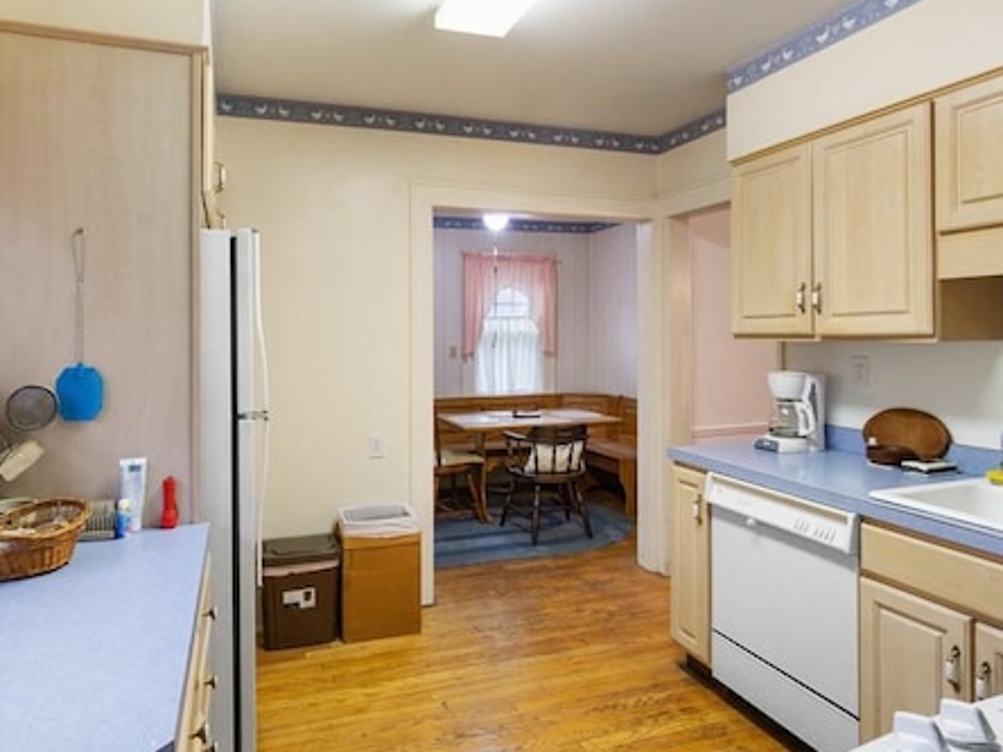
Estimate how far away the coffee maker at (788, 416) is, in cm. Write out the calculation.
Endpoints: (788, 370), (788, 452)
Physical span ≈ 33.4 cm
Span in the image = 452 - 370 = 82 px
Focal length ≈ 680 px
Distance from the camera = focal length × physical span / span in the image = 680 × 33.4 / 82 = 277.0 cm
